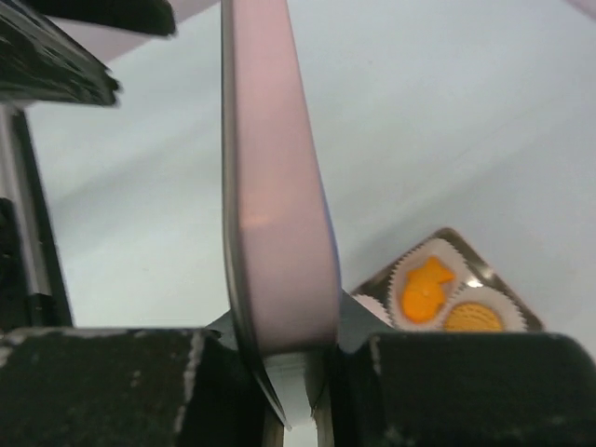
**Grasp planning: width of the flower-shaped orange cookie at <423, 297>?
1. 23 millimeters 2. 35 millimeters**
2

